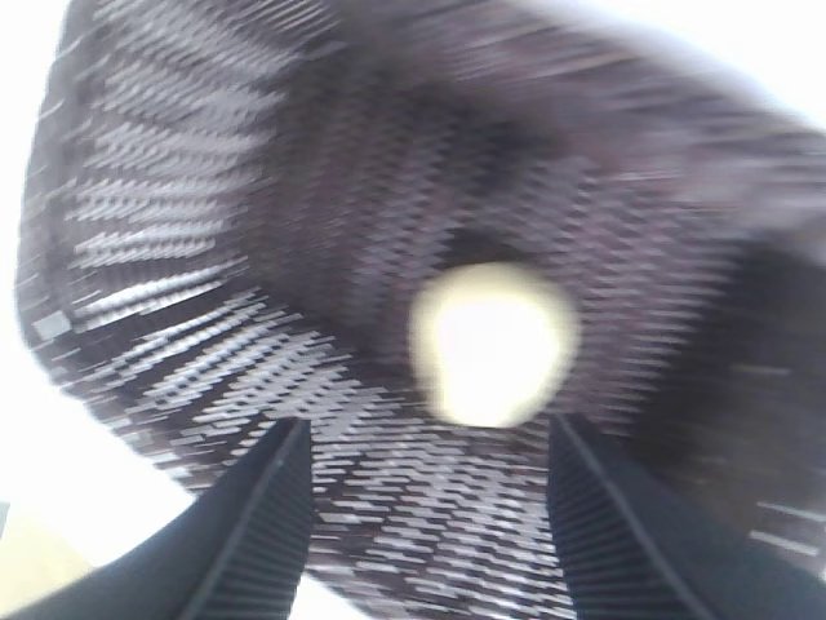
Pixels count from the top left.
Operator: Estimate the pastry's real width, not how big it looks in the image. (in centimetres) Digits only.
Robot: 6.8
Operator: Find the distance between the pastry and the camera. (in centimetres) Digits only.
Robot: 26.1
